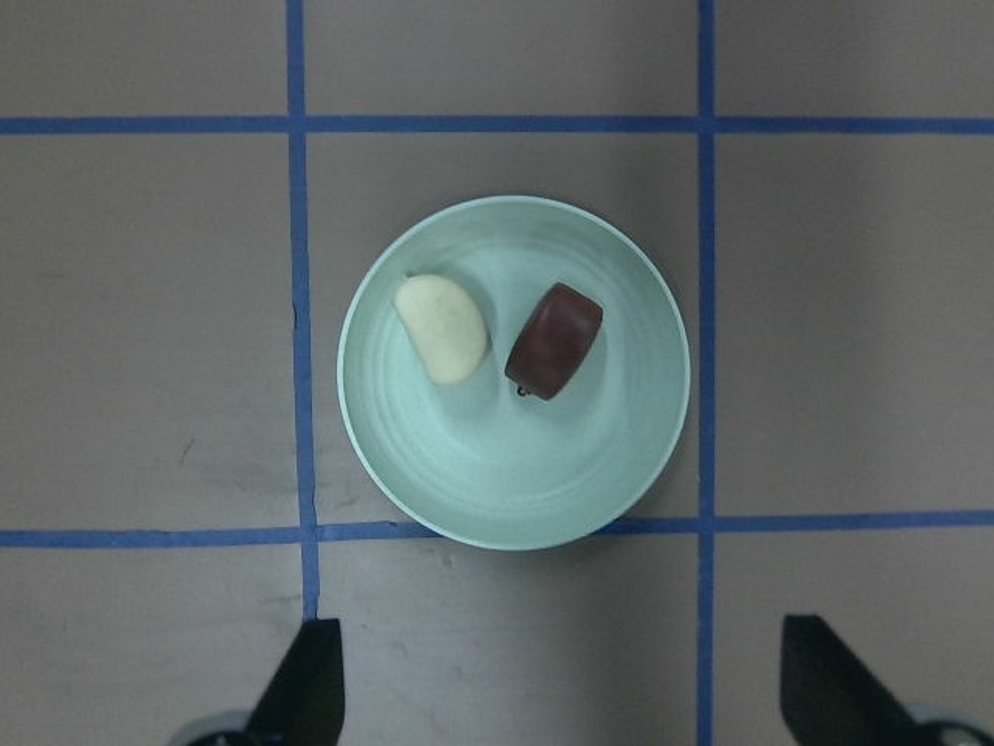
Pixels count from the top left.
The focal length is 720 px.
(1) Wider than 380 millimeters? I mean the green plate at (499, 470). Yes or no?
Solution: no
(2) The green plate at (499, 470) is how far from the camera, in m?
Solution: 0.434 meters
